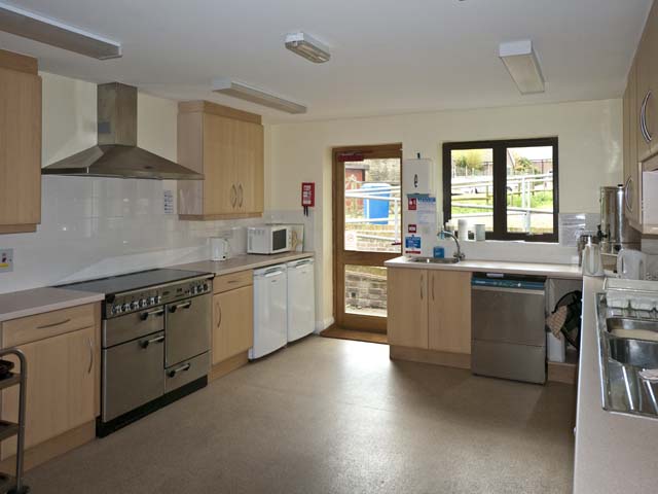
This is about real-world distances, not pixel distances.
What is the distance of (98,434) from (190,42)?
2.57m

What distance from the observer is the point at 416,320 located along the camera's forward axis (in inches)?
194

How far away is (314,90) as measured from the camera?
4.24 meters

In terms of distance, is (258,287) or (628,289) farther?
(258,287)

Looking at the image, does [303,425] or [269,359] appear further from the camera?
[269,359]

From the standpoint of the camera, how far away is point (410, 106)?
197 inches

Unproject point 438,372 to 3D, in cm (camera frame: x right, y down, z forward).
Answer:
(100, 114, 476)

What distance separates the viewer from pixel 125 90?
4.03 metres

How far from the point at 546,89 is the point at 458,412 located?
2.64 m

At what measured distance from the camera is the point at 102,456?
3.20 m

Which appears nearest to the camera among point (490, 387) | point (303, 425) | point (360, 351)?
point (303, 425)

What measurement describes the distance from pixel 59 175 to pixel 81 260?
646 mm

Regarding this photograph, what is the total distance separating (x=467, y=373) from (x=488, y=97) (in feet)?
8.06

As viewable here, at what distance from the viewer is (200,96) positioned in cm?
447

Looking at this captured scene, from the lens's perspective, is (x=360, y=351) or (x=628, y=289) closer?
(x=628, y=289)

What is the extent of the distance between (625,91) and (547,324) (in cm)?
195

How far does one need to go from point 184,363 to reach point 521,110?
12.5 ft

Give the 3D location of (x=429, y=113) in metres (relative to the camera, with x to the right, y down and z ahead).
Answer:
(1.03, -1.37, 5.36)

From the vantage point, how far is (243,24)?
2.69m

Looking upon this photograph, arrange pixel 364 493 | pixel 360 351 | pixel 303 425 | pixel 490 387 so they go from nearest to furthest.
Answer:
pixel 364 493, pixel 303 425, pixel 490 387, pixel 360 351

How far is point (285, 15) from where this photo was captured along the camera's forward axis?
2574 millimetres

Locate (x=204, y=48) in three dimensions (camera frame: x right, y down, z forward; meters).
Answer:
(-0.75, -1.18, 3.11)

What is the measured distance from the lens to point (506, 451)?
322 cm
